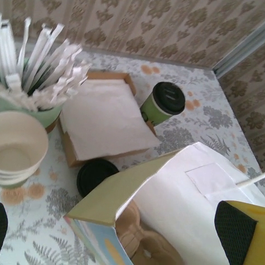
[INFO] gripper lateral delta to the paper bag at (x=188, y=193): right: 0.091 m
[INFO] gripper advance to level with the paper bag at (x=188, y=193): 0.122 m
